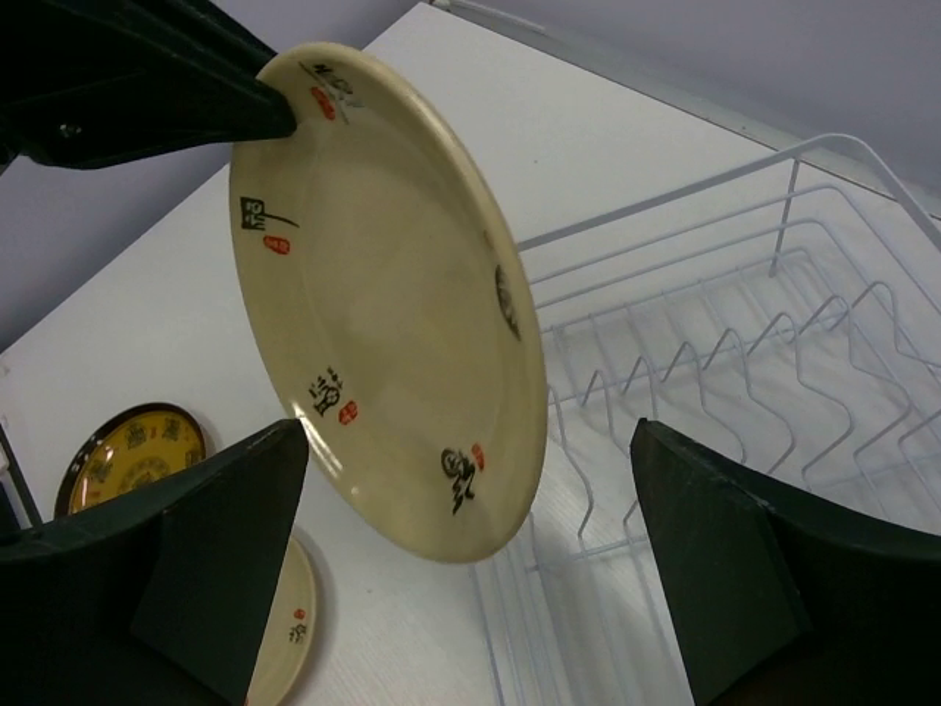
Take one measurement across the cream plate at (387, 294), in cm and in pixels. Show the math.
Real size ≈ 14.4 cm
Edges: (302, 46), (473, 559)
Size in the image = sqrt((473 - 302)^2 + (559 - 46)^2) = 541 px
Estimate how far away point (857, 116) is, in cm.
47.4
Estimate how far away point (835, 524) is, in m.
0.077
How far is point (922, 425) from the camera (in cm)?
37.6
